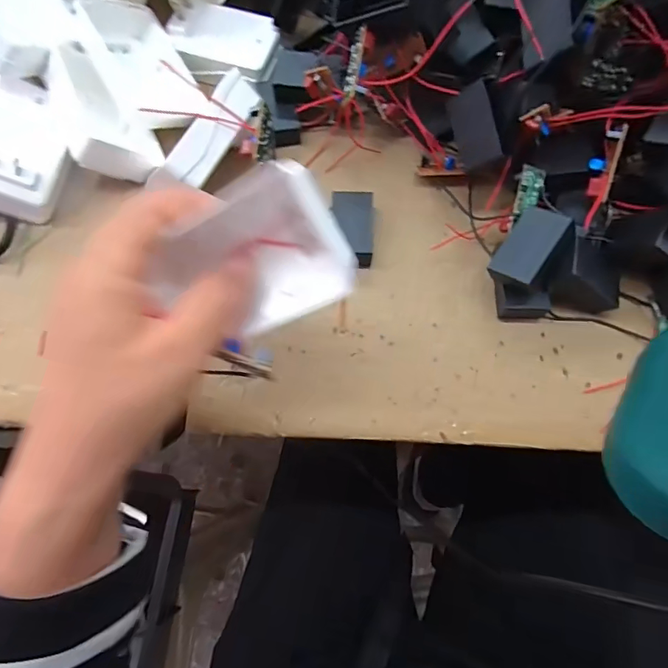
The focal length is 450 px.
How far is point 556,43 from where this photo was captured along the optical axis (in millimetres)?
255

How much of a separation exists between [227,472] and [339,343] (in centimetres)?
84.3

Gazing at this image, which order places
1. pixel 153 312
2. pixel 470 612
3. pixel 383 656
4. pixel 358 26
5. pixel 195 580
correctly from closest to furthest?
pixel 153 312
pixel 358 26
pixel 383 656
pixel 470 612
pixel 195 580

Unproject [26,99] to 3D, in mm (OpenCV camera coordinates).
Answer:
(-210, -160, 309)

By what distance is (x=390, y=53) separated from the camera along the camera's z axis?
292mm

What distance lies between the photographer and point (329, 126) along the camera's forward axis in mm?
345

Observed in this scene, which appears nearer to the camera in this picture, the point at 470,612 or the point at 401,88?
the point at 401,88

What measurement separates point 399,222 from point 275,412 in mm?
159

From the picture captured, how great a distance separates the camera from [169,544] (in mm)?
452

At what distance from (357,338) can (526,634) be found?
293 millimetres

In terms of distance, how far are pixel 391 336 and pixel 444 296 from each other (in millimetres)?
47

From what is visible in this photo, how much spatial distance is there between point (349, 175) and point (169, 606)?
485mm

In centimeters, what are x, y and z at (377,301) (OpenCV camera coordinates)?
(2.9, -2.2, 30.4)

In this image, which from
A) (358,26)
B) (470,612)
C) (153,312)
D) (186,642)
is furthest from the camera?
(186,642)

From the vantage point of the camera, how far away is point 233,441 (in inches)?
41.21

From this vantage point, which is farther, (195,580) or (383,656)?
(195,580)

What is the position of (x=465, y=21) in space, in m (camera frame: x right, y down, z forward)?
(0.091, -0.217, 0.314)

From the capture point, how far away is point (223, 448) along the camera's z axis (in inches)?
40.81

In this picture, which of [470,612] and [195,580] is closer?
[470,612]

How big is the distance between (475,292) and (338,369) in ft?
0.355

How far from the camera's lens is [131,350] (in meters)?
0.165

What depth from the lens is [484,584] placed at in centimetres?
40.4

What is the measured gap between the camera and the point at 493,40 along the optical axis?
12.22 inches
